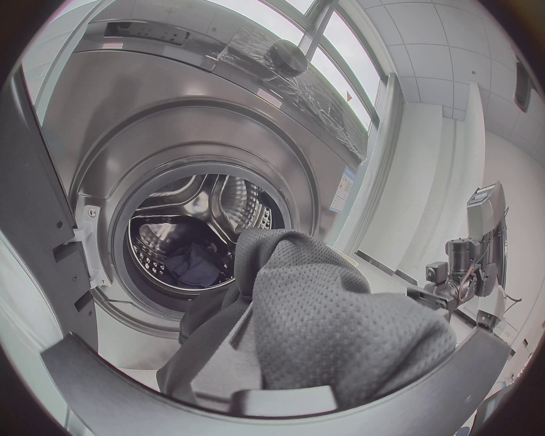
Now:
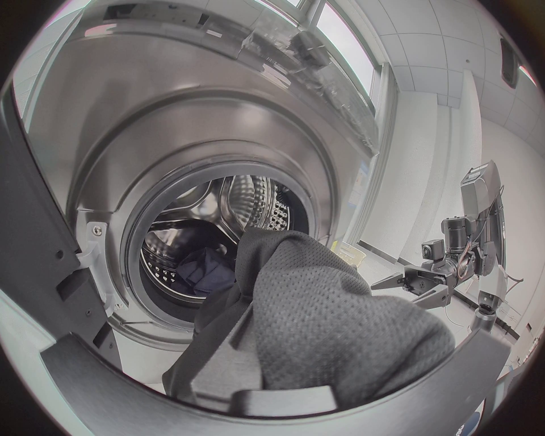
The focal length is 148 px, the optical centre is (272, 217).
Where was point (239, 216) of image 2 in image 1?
[231, 217]
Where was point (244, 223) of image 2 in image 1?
[235, 224]
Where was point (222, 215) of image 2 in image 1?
[212, 214]
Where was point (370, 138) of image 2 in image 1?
[355, 143]
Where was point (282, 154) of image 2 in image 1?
[256, 157]
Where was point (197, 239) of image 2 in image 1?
[188, 235]
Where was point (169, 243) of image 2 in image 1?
[162, 238]
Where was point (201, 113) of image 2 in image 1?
[180, 120]
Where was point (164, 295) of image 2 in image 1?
[149, 283]
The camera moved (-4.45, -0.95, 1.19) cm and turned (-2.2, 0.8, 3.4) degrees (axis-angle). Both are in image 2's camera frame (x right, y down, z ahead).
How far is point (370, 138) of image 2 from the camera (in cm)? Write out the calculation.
In image 1: (355, 143)
Lens distortion: too large to triangulate
Estimated depth ≈ 26.2 cm
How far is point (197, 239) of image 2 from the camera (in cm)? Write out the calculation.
In image 1: (188, 235)
Lens distortion: too large to triangulate
Estimated depth ≈ 44.4 cm
